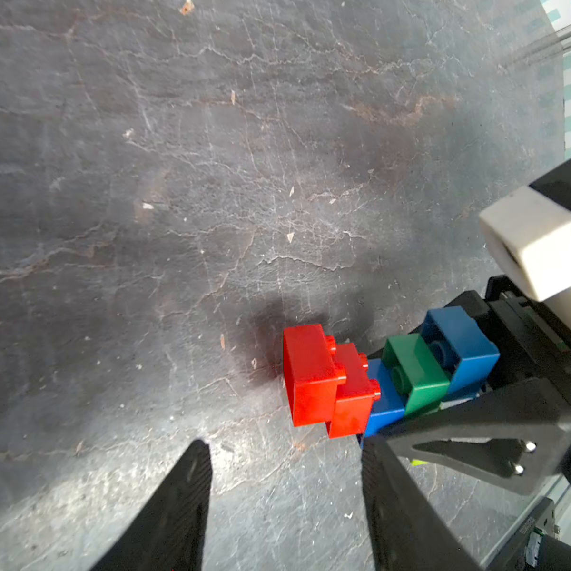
Input: Does the dark green bar surpass 5 cm in width?
Output: No
Input: Quick one: depth of the red bricks?
Output: 13.8 cm
Input: Distance from the blue arm brick at [462, 346] to the blue stem brick at [384, 408]?
Output: 4.8 cm
Input: What's the camera's distance to the dark green bar?
Output: 16.0 cm
Input: what's the real distance the red bricks at [322, 381] to the dark green bar at [414, 372]
Output: 5.4 cm
